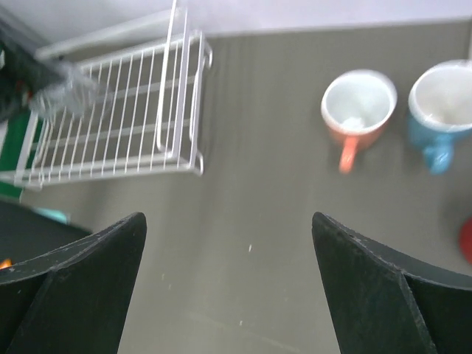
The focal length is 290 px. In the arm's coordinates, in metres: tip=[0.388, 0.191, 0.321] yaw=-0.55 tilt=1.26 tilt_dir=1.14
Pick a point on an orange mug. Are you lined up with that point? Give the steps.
Orange mug: at (359, 101)
Going straight down, the gripper lands at: (299, 264)
Offset right in the image ~ 0.104 m
Offset up in the image ~ 0.201 m
Image right, in the arm's axes = (cos(yaw), sin(yaw)) = (cos(-0.55), sin(-0.55)) = (0.853, -0.523)
Image up, in the arm's axes = (-sin(yaw), cos(yaw)) = (0.523, 0.853)
Move = offset right * image right + offset up * image up = 0.104 * (0.853, -0.523) + 0.201 * (0.523, 0.853) = (0.194, 0.117) m
Goal = tip + move = (0.388, 0.191) + (0.194, 0.117) = (0.582, 0.308) m
Length of the move = sqrt(0.194**2 + 0.117**2) = 0.227 m
Lined up (within 0.02 m)? 0.227 >= 0.02, so no
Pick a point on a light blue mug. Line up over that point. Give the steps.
Light blue mug: at (439, 99)
Going straight down, the gripper lands at: (299, 264)
Offset right in the image ~ 0.193 m
Offset up in the image ~ 0.181 m
Image right, in the arm's axes = (cos(yaw), sin(yaw)) = (cos(-0.55), sin(-0.55)) = (0.853, -0.523)
Image up, in the arm's axes = (-sin(yaw), cos(yaw)) = (0.523, 0.853)
Move = offset right * image right + offset up * image up = 0.193 * (0.853, -0.523) + 0.181 * (0.523, 0.853) = (0.259, 0.053) m
Goal = tip + move = (0.388, 0.191) + (0.259, 0.053) = (0.647, 0.244) m
Length of the move = sqrt(0.259**2 + 0.053**2) = 0.264 m
Lined up before moving (within 0.02 m)? 0.264 >= 0.02, so no
